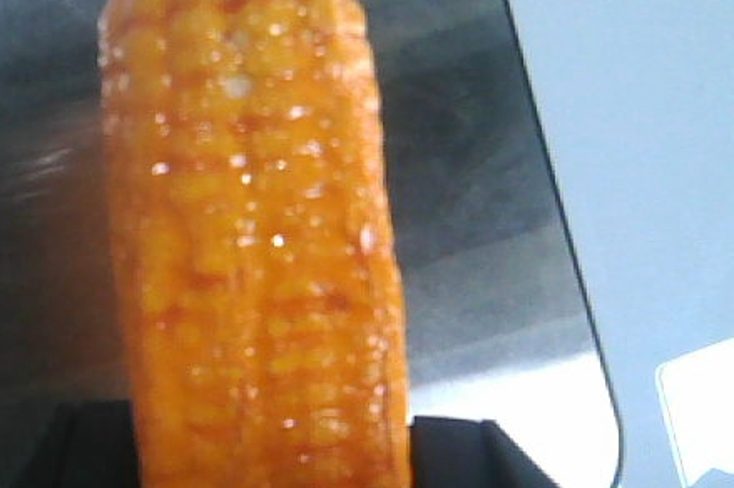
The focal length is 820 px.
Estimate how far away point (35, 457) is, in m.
0.097
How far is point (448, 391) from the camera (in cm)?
17.0
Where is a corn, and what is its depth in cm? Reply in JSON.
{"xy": [258, 284], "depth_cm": 8.9}
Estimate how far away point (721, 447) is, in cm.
24.6
